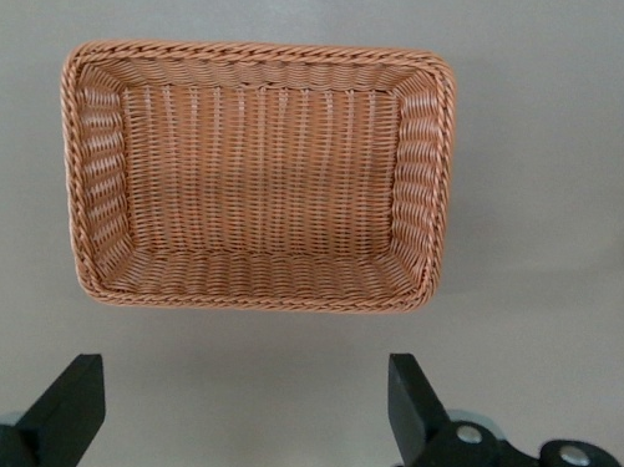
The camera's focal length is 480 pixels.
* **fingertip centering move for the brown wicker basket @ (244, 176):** 2.4 cm left, then 3.9 cm up
